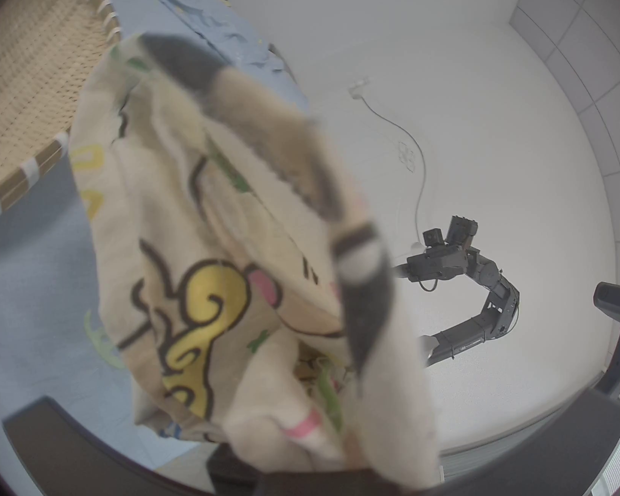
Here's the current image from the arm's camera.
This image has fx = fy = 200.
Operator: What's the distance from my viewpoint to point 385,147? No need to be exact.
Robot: 114cm
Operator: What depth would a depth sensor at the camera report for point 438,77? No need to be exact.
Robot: 95cm
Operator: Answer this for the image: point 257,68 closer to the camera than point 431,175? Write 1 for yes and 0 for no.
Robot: 1
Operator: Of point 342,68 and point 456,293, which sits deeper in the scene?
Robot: point 342,68
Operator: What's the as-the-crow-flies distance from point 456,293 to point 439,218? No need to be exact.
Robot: 48cm
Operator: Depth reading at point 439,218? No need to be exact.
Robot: 107cm
